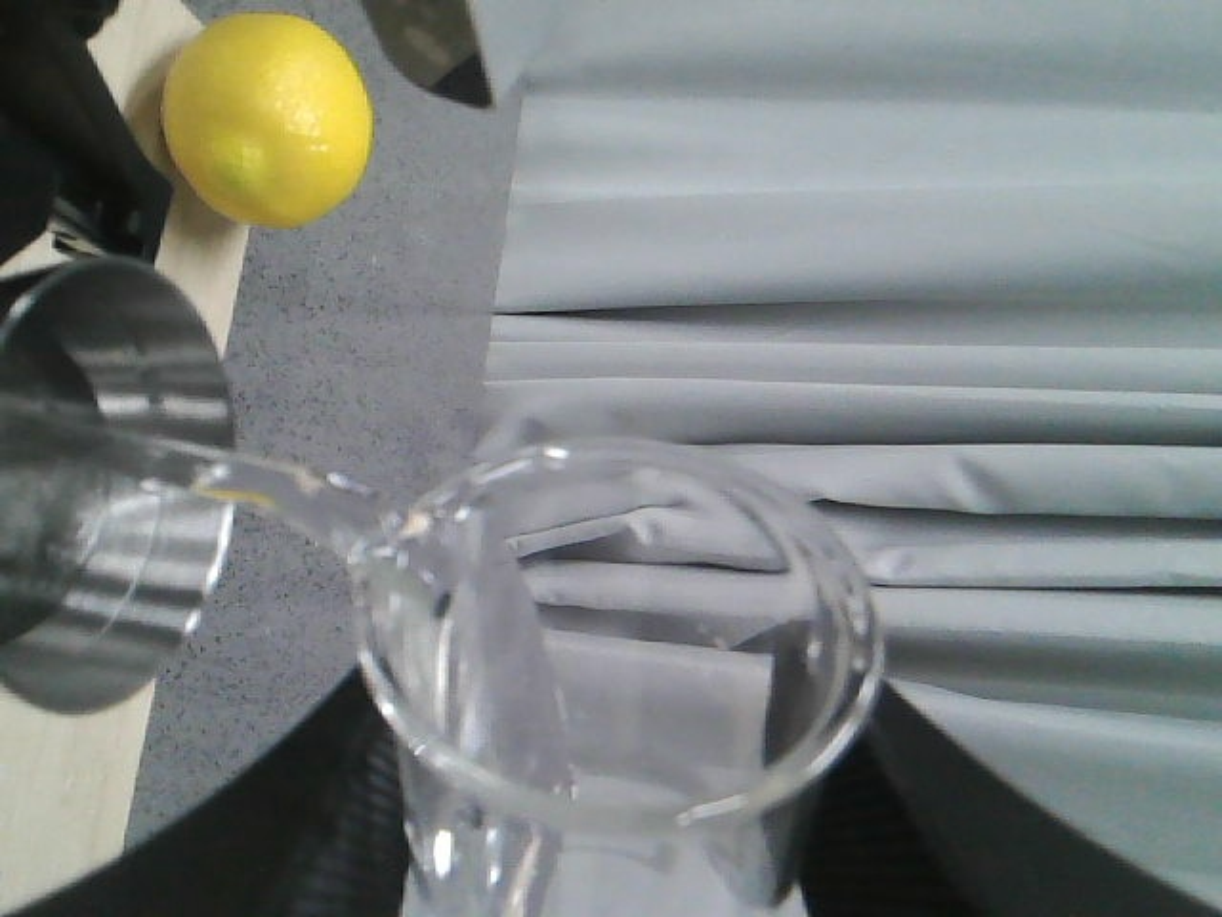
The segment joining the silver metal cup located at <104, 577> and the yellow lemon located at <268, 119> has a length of 0.22 metres.
